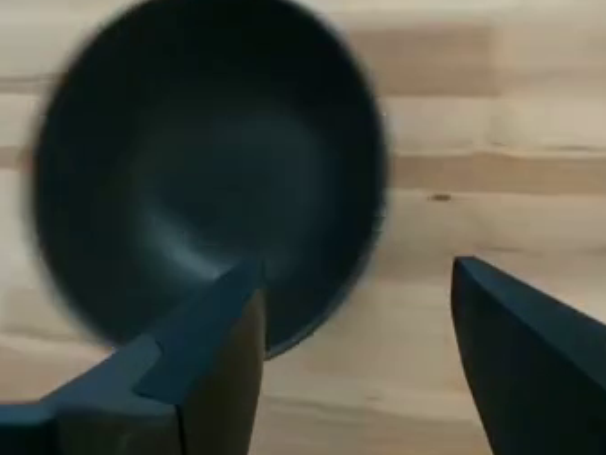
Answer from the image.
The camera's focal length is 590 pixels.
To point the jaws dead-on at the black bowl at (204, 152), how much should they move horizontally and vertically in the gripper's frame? Aligning the claw with the black bowl at (204, 152) in gripper coordinates takes 6.3 cm left and 3.3 cm down.
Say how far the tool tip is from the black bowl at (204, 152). Distance from the claw tips to the black bowl is estimated at 19.4 cm.
